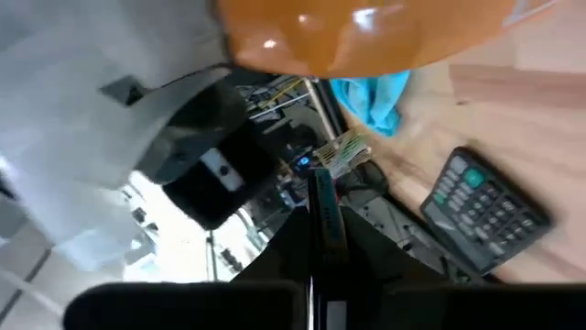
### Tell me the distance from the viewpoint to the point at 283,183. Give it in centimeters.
approx. 458.2 cm

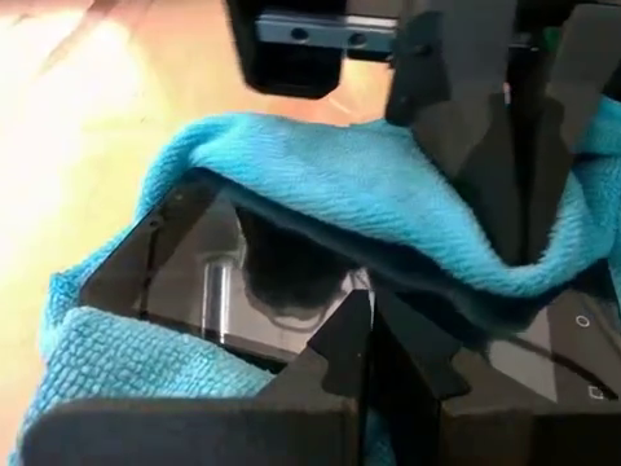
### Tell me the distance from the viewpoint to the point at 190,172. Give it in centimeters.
approx. 15.2 cm

